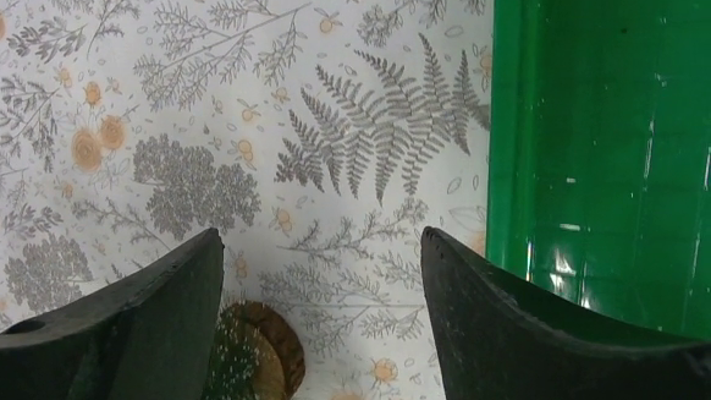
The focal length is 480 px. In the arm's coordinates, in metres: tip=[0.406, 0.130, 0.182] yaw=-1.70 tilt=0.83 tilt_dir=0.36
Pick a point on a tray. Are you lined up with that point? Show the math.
Tray: at (601, 204)
Spot straight below the gripper: (446, 171)
Offset right in the picture ≈ 0.086 m
Offset up in the picture ≈ -0.013 m
Picture right, in the arm's axes = (cos(yaw), sin(yaw)) = (cos(-1.70), sin(-1.70)) = (-0.129, -0.992)
Picture up, in the arm's axes = (-sin(yaw), cos(yaw)) = (0.992, -0.129)
Move = offset right × picture right + offset up × picture up = 0.086 × (-0.129, -0.992) + (-0.013) × (0.992, -0.129) = (-0.024, -0.084) m
New position = tip + move = (0.406, 0.130) + (-0.024, -0.084) = (0.382, 0.046) m
Length of the move = √((-0.024)² + (-0.084)²) = 0.087 m
Lined up (within 0.02 m)? 0.087 ≥ 0.02, so no
